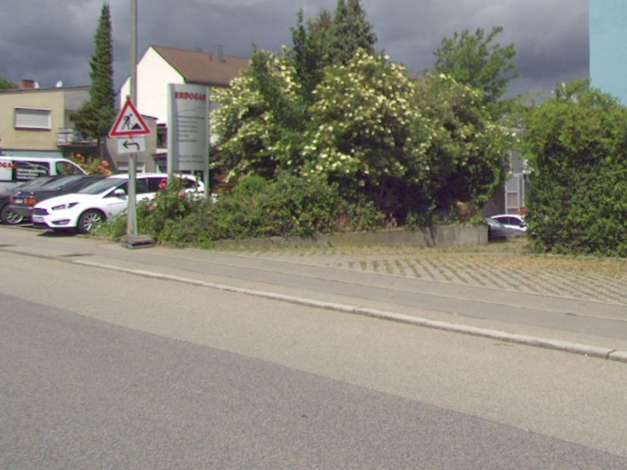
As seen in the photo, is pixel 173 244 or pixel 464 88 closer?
pixel 173 244

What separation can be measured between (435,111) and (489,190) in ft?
10.1

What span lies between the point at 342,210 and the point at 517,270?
7.15 meters

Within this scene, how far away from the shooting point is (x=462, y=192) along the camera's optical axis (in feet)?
73.1

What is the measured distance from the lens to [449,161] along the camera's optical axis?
68.9 feet

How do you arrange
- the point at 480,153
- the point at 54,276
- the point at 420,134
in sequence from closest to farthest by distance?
the point at 54,276 < the point at 420,134 < the point at 480,153

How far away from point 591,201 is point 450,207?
5.94 meters

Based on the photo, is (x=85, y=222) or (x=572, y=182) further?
(x=85, y=222)

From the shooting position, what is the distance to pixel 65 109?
5286 cm

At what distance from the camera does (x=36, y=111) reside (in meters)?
51.8

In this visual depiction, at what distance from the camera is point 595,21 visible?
61.0 feet

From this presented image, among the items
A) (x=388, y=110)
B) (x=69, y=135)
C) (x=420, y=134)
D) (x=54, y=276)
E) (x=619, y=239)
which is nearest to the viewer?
(x=54, y=276)

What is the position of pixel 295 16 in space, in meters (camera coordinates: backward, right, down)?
(-19.10, -0.44, -5.38)

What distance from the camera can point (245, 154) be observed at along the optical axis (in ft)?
76.9

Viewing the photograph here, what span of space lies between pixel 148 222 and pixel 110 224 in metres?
0.85

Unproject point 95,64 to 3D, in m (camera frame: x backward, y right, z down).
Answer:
(-49.01, -13.39, -10.40)

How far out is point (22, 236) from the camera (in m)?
19.6

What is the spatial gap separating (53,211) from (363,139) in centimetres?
747

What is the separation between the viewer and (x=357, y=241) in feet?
61.1

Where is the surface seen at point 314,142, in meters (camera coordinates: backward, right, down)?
(-19.09, 0.03, -2.23)

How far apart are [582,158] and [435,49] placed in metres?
38.1

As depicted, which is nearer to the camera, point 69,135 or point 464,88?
point 464,88

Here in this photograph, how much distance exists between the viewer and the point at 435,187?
814 inches
